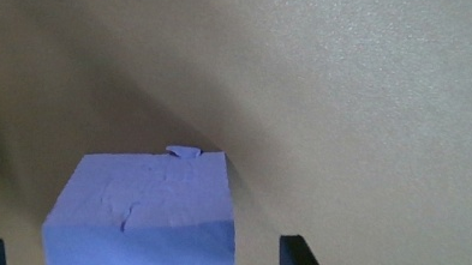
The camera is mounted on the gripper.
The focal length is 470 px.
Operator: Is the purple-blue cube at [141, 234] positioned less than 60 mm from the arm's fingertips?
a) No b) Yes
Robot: b) Yes
